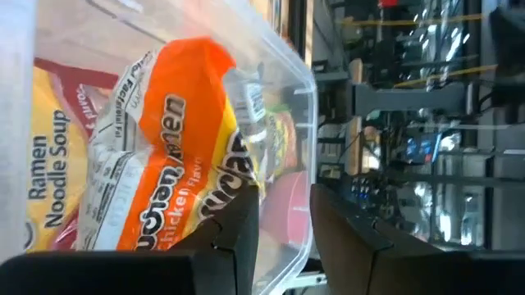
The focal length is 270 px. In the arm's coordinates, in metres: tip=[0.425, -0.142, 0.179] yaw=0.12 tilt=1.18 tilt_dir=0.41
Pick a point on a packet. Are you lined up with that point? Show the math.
Packet: pixel (172, 163)
Where the gripper would land if it went straight down: (84, 174)
Error right in the picture ≈ -0.016 m (measured in the arm's xy plane; from this camera angle, the point appears right of the landing spot)
Error up in the picture ≈ 0.013 m
Picture right, in the arm's axes = (cos(yaw), sin(yaw)) = (cos(0.12), sin(0.12)) = (0.993, 0.120)
Picture up, in the arm's axes = (-sin(yaw), cos(yaw)) = (-0.120, 0.993)
Move = error right × picture right + error up × picture up = -0.016 × (0.993, 0.120) + 0.013 × (-0.120, 0.993) = (-0.017, 0.011) m
Target = tip + move = (0.425, -0.142) + (-0.017, 0.011) = (0.408, -0.131) m
Length of the move = √((-0.017)² + 0.011²) = 0.02025 m
Lined up (within 0.02 m)? 0.02025 ≥ 0.02, so no
